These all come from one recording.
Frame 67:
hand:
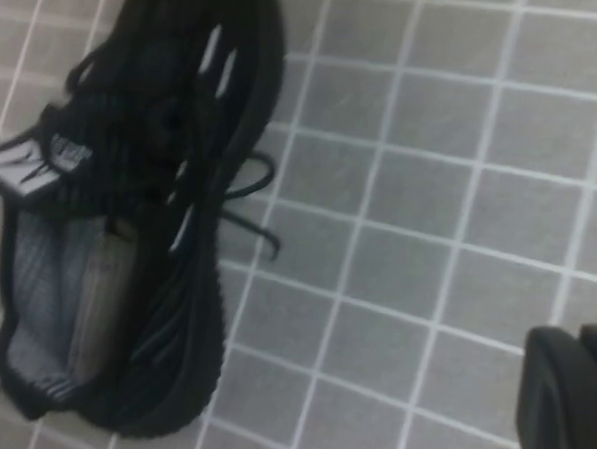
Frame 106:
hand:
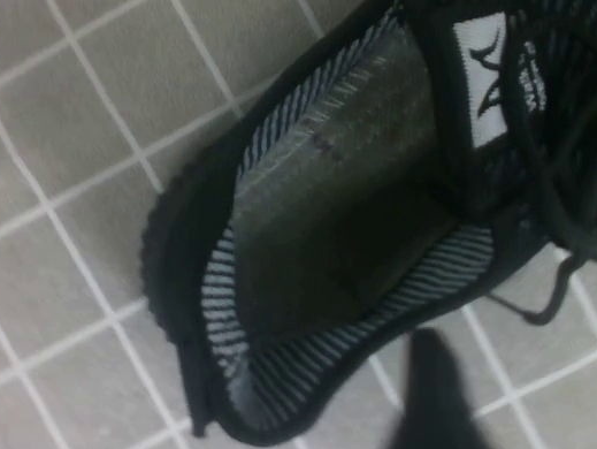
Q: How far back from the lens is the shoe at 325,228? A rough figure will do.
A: Judging by eye, the shoe at 325,228 is 25 cm from the camera.
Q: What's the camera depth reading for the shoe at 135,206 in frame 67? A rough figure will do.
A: The distance between the lens and the shoe at 135,206 in frame 67 is 34 cm.
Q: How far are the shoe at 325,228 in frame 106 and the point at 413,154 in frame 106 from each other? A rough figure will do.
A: Taking depth into account, the shoe at 325,228 in frame 106 and the point at 413,154 in frame 106 are 4 cm apart.
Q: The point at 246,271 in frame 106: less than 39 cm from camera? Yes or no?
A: Yes.
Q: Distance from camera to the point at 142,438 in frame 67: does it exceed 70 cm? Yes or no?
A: No.
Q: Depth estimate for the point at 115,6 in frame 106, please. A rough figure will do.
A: The point at 115,6 in frame 106 sits 25 cm from the camera.
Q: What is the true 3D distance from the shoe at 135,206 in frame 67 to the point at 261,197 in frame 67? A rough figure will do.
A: The estimated distance from the point at 261,197 in frame 67 to the shoe at 135,206 in frame 67 is 7 cm.
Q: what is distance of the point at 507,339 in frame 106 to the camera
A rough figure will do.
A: Judging by eye, the point at 507,339 in frame 106 is 26 cm from the camera.
